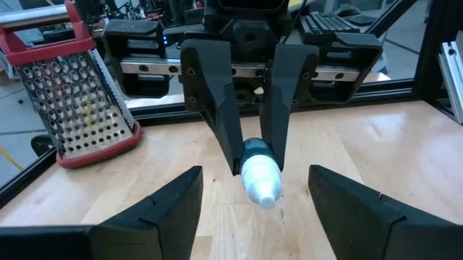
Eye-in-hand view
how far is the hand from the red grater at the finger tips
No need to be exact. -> 39 centimeters
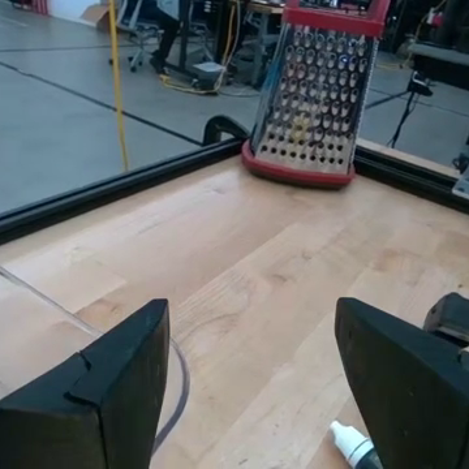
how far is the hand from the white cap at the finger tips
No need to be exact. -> 17 centimeters
